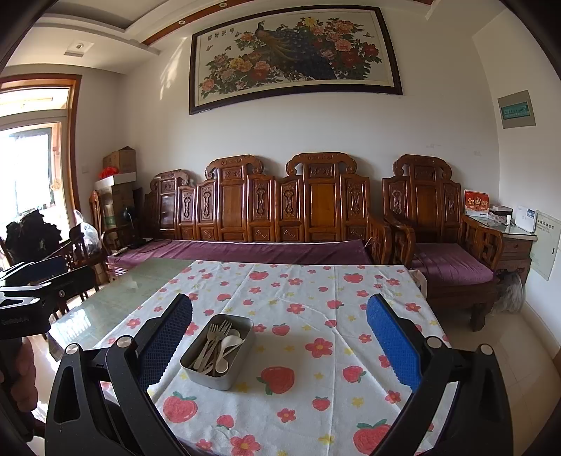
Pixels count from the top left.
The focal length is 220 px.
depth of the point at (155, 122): 1.7 m
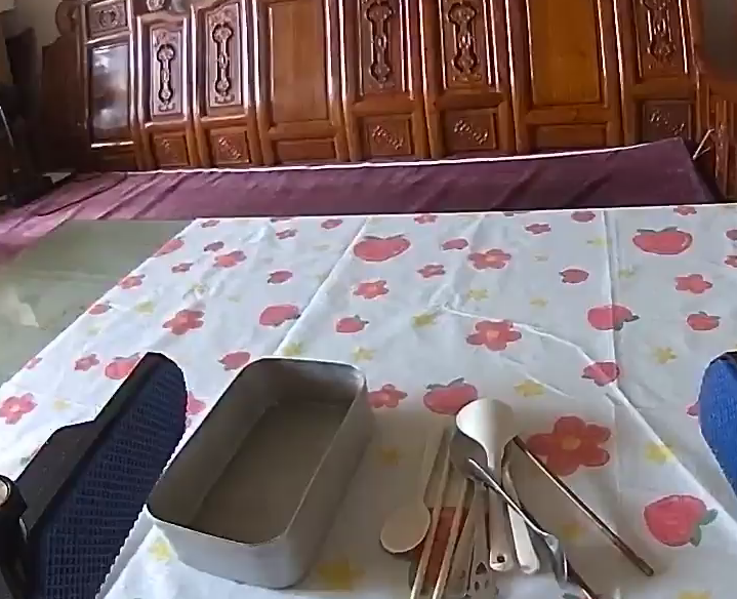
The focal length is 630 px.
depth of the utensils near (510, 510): 0.4 m
